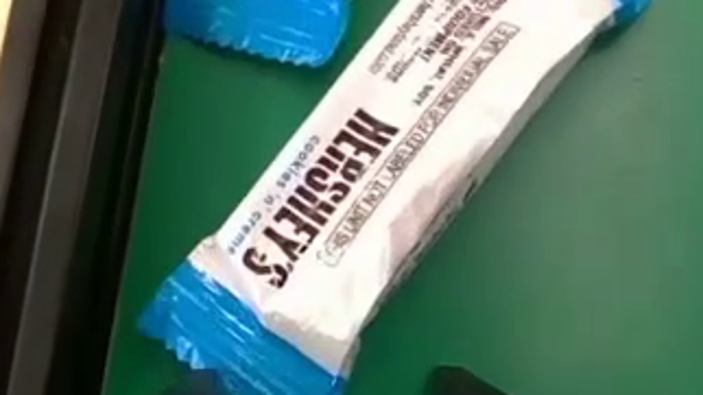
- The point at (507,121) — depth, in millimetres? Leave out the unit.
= 109
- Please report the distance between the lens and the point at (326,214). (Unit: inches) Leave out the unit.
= 4.2
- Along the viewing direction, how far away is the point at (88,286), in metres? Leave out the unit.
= 0.111
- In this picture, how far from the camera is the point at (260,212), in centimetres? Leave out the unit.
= 10.9
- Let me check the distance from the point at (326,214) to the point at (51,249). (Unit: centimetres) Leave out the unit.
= 4.3
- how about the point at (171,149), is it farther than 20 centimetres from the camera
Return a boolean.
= False
